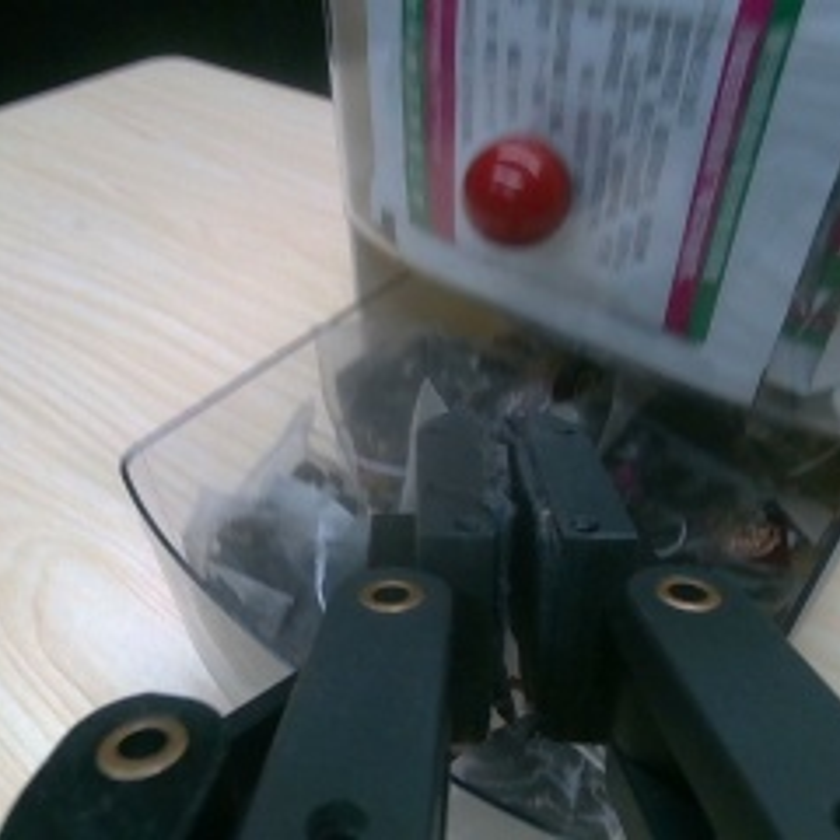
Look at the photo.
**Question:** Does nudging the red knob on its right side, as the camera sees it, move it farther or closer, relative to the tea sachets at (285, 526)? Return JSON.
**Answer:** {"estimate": "closer"}

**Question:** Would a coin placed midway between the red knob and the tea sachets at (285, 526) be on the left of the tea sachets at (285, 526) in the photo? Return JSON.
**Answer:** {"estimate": "no"}

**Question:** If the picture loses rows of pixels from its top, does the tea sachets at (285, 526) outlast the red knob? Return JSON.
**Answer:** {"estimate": "yes"}

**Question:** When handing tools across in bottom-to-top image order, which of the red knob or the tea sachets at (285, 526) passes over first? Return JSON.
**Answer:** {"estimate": "the tea sachets"}

